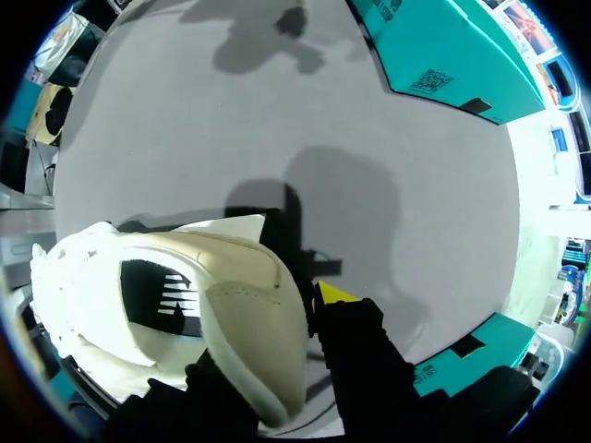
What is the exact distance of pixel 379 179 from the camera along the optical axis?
185 millimetres

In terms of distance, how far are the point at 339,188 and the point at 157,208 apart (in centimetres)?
19.0

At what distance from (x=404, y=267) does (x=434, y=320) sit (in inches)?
4.76

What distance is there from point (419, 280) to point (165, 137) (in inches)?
13.21

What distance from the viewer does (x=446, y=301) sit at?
198mm

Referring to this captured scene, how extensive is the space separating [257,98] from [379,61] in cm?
16.7

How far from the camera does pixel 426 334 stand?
0.198 meters

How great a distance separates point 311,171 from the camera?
0.180 meters

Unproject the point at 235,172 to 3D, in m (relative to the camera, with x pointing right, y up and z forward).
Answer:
(-0.060, 0.038, 0.175)

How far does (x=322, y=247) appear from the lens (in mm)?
183

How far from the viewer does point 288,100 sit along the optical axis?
0.578 ft

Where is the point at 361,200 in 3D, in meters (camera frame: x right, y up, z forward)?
(0.060, 0.011, 0.184)

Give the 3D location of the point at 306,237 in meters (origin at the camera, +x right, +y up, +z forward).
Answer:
(0.006, -0.024, 0.182)

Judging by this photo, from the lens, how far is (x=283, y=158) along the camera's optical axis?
0.583ft

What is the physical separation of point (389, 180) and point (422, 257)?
10.0cm

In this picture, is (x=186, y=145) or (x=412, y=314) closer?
(x=186, y=145)

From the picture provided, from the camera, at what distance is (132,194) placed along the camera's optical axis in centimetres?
16.5

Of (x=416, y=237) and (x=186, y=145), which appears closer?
(x=186, y=145)

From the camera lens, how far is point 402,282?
19.1cm

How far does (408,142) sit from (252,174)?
173mm
